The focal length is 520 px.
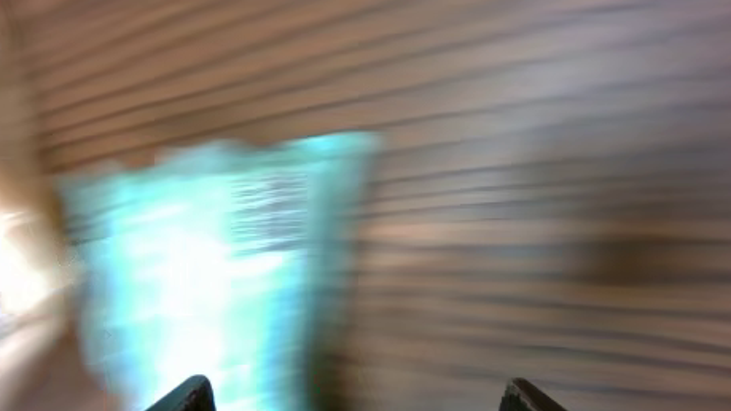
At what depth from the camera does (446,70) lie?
0.147 meters

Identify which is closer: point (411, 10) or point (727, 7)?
point (727, 7)

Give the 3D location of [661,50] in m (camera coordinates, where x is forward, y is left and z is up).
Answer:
(0.127, -0.072, 0.038)

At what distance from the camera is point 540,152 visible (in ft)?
0.456

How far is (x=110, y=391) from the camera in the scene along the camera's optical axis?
205 millimetres

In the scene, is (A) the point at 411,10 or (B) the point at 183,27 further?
(B) the point at 183,27

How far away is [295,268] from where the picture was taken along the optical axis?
159 mm

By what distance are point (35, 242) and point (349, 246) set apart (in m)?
0.106

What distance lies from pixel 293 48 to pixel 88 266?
0.115m

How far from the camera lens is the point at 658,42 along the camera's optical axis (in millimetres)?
127

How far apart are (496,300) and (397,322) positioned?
0.031 m

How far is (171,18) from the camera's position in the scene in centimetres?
18.2

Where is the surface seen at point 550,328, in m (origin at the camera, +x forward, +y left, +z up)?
(0.141, -0.050, -0.034)

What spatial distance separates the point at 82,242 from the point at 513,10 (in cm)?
17.3

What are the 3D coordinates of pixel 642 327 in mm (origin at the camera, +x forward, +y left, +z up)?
(132, -71, -31)

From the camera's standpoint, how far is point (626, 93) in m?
0.131

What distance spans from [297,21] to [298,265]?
0.251 feet

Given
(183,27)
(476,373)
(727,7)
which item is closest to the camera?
(727,7)

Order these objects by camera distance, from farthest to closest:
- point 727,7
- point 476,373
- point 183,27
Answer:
point 183,27 → point 476,373 → point 727,7

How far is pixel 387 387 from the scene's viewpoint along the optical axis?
160 mm

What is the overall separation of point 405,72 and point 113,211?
0.363 ft

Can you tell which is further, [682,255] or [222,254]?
[222,254]

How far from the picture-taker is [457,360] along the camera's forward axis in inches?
5.95
